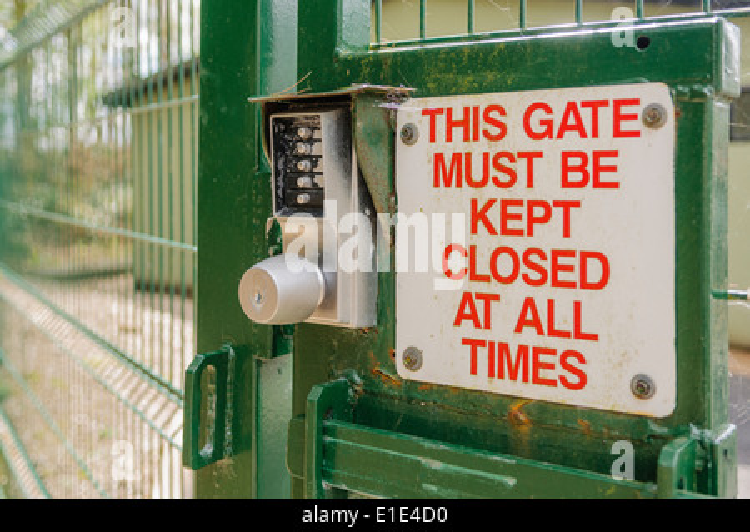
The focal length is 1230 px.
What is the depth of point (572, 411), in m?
0.942
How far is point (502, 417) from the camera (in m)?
0.977
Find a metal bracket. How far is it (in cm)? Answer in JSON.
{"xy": [212, 406], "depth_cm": 118.5}
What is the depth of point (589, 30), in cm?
93.6
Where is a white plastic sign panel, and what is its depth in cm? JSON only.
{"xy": [539, 244], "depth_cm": 94.9}
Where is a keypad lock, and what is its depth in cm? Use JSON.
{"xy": [315, 225], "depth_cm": 104.2}
